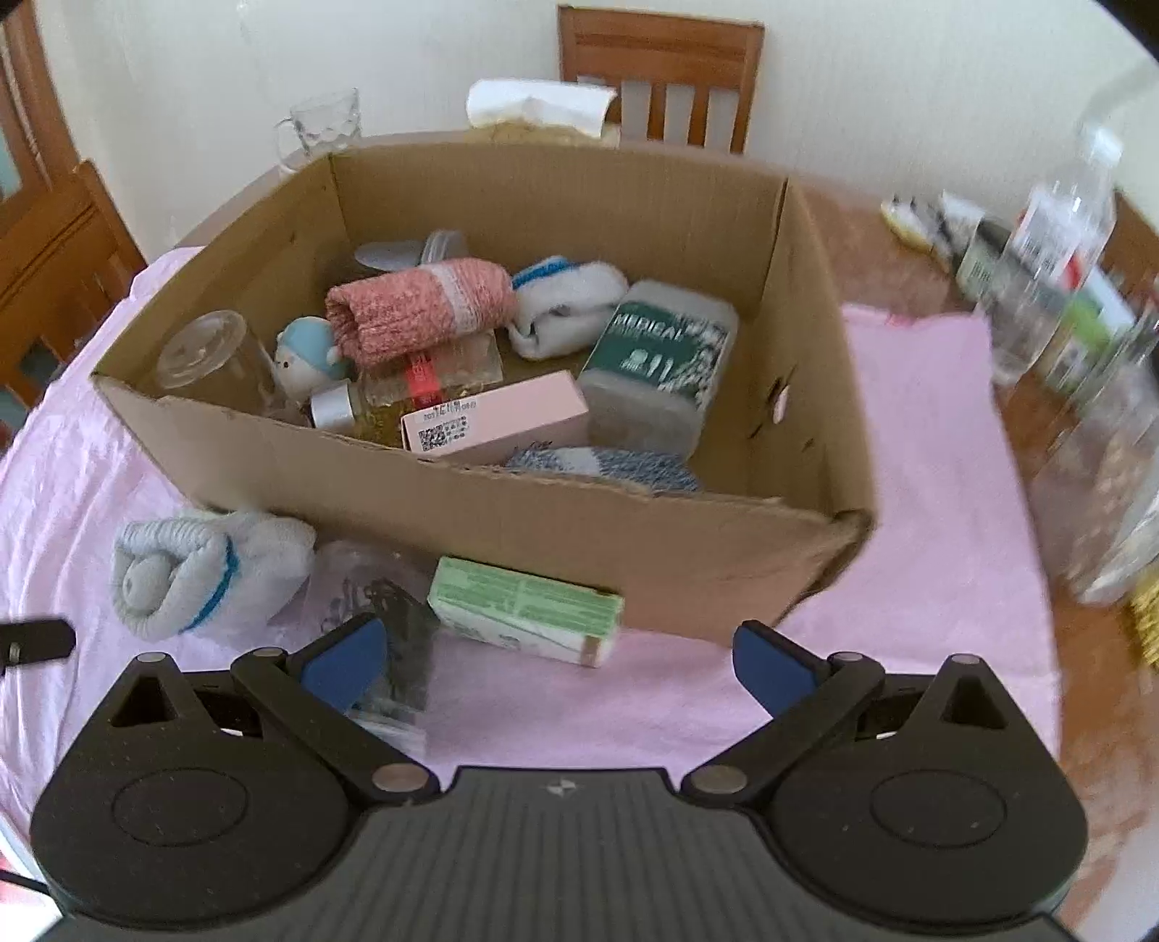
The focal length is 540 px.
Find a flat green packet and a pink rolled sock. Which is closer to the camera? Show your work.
Flat green packet: at (524, 608), depth: about 17.3 cm
Pink rolled sock: at (421, 307), depth: about 22.8 cm
Compare the depths: 17.3 < 22.8
Closer to the camera: flat green packet
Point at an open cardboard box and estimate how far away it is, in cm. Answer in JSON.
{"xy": [508, 537], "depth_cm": 15.8}
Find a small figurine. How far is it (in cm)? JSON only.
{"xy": [308, 358], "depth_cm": 25.3}
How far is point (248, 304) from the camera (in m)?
0.247
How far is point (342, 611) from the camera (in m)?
0.177
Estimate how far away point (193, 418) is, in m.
0.147
